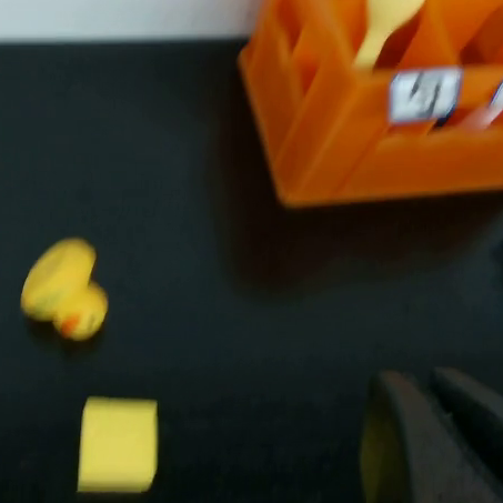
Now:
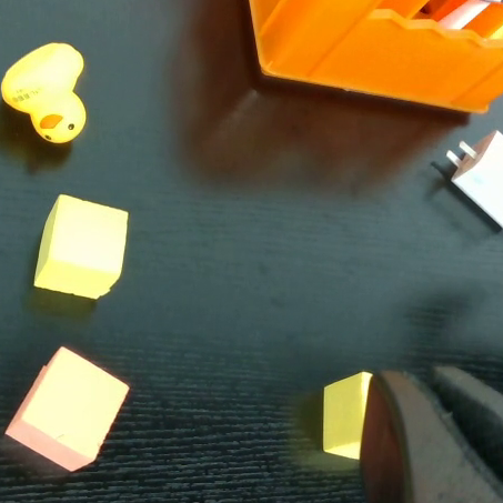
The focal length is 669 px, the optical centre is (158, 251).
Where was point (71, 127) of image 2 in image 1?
[93, 320]
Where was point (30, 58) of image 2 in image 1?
[43, 267]
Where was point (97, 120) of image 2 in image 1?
[121, 298]
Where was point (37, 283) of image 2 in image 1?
[77, 492]
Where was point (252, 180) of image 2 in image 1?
[287, 325]
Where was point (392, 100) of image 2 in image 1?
[434, 195]
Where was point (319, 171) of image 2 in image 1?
[360, 297]
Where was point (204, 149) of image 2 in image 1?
[233, 302]
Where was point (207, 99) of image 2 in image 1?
[230, 246]
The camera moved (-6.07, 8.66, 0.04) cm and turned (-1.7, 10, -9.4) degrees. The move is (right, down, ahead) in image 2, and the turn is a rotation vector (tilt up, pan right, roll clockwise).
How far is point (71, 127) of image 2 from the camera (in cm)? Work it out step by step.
Same point in image 1: (93, 320)
Lens distortion: small
Without the rotation = (93, 320) rotated by (1.7, -10, 9.4) degrees = (-37, 280)
Disparity in y = 280 - 127 = 153 px
Pixels from centre = 280 - 251 = 29 px
Depth = (focal length · move down - pixels from centre · move ahead) / disparity = (669 · 8.66 - 29 · 0.04) / 153 = (5793.54 - 1.16) / 153 = 5792.38 / 153 = 37.9 cm
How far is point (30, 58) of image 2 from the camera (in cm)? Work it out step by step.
Same point in image 1: (43, 267)
Lens distortion: small
Without the rotation = (43, 267) rotated by (1.7, -10, 9.4) degrees = (-81, 218)
Disparity in y = 218 - 58 = 160 px
Pixels from centre = 218 - 251 = -33 px
Depth = (focal length · move down - pixels from centre · move ahead) / disparity = (669 · 8.66 - (-33) · 0.04) / 160 = (5793.54 - (-1.32)) / 160 = 5794.86 / 160 = 36.2 cm
